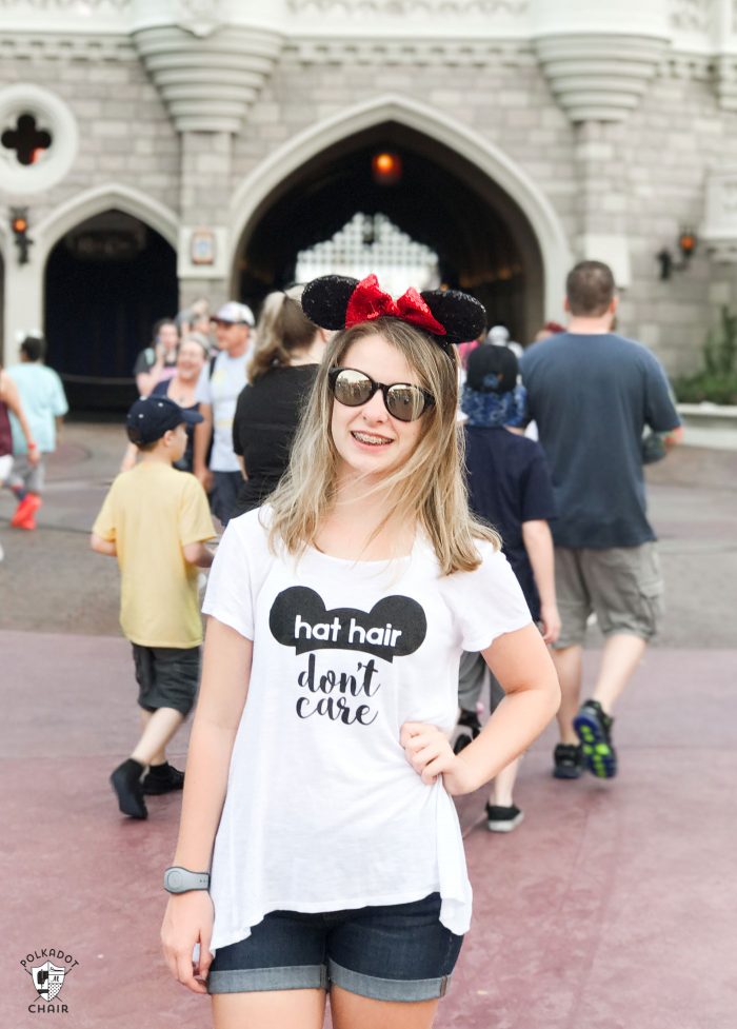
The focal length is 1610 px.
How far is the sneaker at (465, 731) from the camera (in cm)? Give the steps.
Edge pixels: (466, 709), (456, 754)
Real span across the view: about 14.5 cm
Span in the image = sqrt((466 - 456)^2 + (754 - 709)^2) = 46 px
Depth = focal length * real span / span in the image = 1610 * 14.5 / 46 = 507.5 cm
